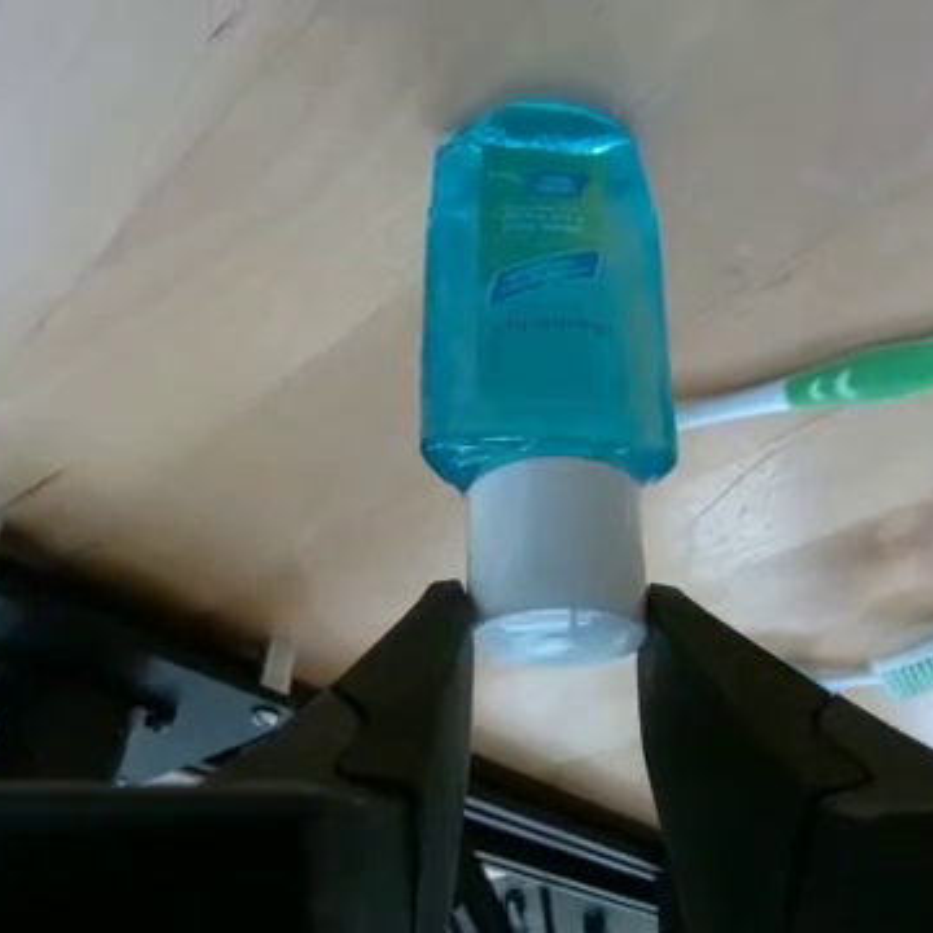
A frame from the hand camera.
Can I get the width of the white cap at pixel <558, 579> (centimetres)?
About 2.2 cm
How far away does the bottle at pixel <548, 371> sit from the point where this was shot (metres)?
About 0.112 m
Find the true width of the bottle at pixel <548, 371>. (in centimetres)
About 3.4 cm
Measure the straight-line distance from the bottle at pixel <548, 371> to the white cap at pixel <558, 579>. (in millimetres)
About 29 mm
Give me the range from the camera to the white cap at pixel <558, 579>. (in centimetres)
About 10.0 cm
